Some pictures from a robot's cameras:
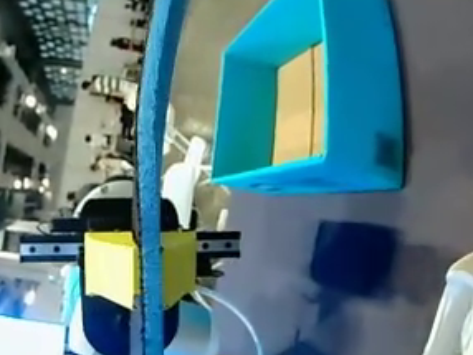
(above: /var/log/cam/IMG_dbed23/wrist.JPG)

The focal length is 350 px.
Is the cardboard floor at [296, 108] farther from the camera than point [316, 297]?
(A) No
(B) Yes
B

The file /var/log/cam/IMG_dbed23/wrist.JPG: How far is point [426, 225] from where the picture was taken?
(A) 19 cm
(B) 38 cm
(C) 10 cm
B

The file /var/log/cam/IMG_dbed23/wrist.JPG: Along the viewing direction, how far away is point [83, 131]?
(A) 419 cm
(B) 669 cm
B

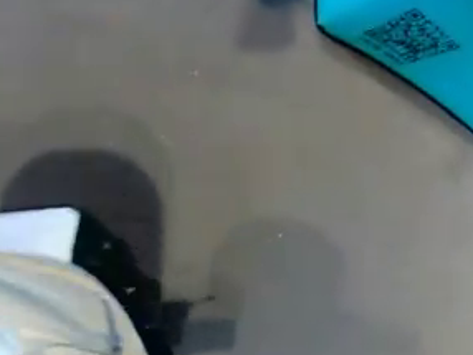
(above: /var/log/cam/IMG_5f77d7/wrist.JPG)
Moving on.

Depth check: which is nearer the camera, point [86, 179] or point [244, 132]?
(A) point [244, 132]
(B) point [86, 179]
B

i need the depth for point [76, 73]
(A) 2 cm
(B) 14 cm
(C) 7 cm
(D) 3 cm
B

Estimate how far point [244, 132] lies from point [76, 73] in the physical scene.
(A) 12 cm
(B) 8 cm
B

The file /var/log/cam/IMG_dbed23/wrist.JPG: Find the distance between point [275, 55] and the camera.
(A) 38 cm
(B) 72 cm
B

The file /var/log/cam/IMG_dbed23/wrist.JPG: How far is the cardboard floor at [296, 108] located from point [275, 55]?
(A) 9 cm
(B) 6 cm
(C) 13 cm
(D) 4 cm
C

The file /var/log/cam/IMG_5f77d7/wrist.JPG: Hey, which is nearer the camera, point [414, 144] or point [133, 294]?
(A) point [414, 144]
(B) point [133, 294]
B

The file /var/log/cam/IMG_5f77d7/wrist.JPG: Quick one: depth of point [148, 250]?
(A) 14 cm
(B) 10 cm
A

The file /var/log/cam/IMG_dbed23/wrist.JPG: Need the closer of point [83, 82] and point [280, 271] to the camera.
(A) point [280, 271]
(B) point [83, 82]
A

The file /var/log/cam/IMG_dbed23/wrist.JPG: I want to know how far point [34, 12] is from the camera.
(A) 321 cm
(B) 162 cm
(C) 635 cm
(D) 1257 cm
C

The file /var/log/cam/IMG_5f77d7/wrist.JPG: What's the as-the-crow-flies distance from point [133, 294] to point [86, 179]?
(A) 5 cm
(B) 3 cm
A

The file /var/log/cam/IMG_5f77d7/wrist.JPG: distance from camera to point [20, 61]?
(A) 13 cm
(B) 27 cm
A

